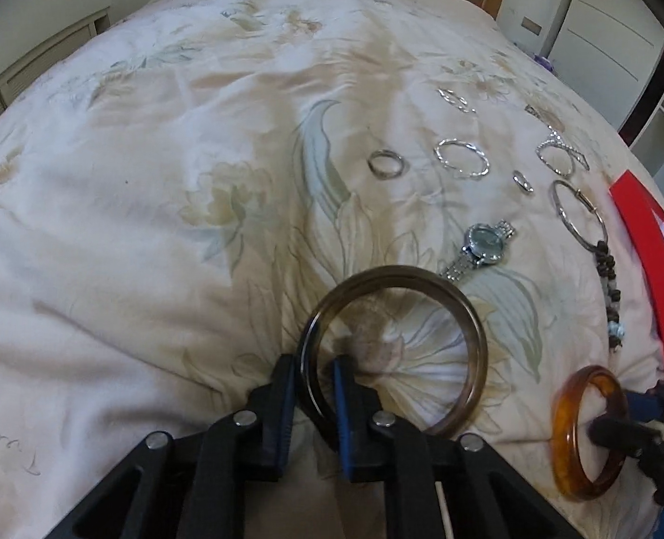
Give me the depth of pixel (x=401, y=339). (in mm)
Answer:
106 mm
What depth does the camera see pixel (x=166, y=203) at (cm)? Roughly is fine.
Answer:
9 cm
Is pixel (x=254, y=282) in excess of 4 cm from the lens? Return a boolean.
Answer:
true
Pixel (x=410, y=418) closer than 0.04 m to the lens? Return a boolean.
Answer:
false
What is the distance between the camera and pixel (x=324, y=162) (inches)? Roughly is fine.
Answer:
5 in
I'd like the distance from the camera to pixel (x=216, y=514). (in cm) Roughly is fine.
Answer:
4 cm
